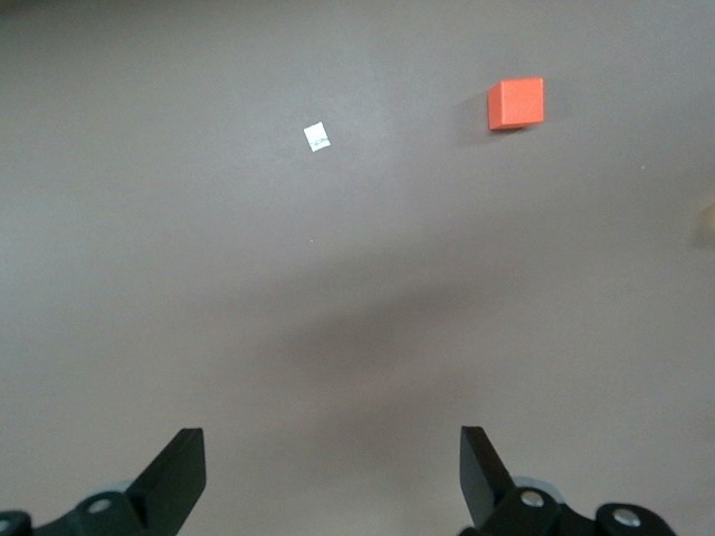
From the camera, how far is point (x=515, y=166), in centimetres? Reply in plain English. Point (x=515, y=166) sits about 55.8cm away.
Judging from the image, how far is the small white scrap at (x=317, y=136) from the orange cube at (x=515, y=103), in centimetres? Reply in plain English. Around 23.9cm.
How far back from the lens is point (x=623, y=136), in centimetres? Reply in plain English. Roughly 55.5cm from the viewpoint.
